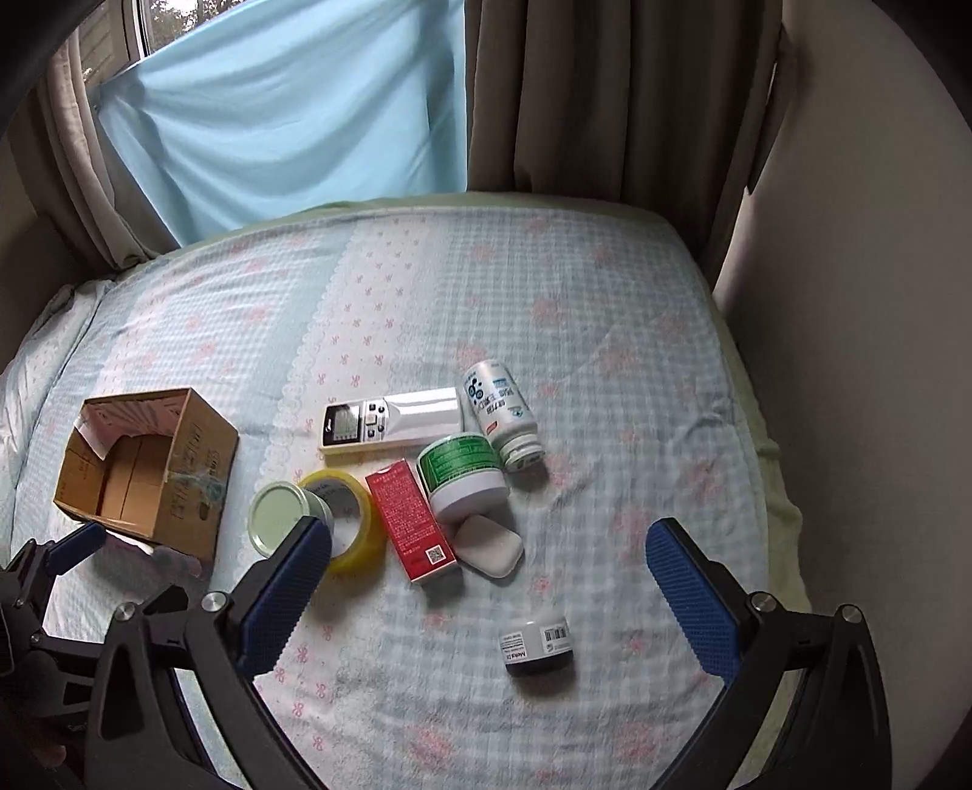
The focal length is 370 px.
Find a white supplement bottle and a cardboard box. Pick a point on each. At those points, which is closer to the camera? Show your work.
White supplement bottle: pixel (501, 409), depth ≈ 33.1 cm
Cardboard box: pixel (413, 530), depth ≈ 28.9 cm
Depths: 28.9 < 33.1
Closer to the camera: cardboard box
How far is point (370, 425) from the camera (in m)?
0.36
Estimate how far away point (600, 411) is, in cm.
36.7
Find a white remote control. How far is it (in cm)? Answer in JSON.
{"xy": [410, 418], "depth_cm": 36.8}
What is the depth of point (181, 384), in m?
0.43
